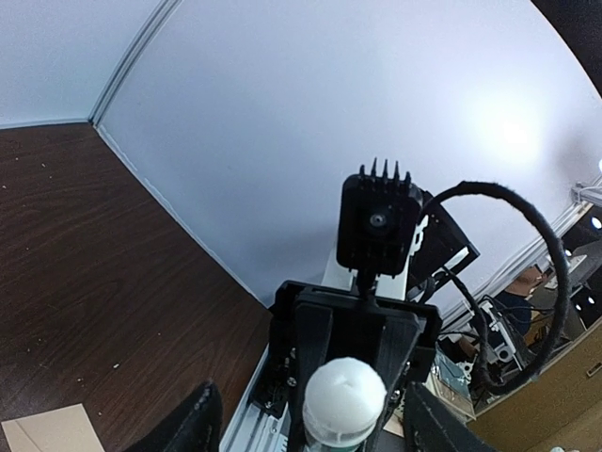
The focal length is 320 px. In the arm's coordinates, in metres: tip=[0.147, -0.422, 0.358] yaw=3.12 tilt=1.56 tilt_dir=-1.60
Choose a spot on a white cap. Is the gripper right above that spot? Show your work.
White cap: at (345, 393)
Spot straight below the gripper: (312, 399)
Gap right in the image ≈ -0.003 m
Gap up in the image ≈ -0.008 m
Image right, in the arm's axes = (cos(yaw), sin(yaw)) = (cos(3.12), sin(3.12)) = (-1.000, 0.022)
Image up, in the arm's axes = (-sin(yaw), cos(yaw)) = (-0.022, -1.000)
Move = gap right × image right + gap up × image up = -0.003 × (-1.000, 0.022) + (-0.008) × (-0.022, -1.000) = (0.003, 0.008) m
New position = tip + move = (0.147, -0.422) + (0.003, 0.008) = (0.150, -0.414) m
Distance to move = √(0.003² + 0.008²) = 0.009 m
Lined up (within 0.02 m)? 0.009 < 0.02, so yes
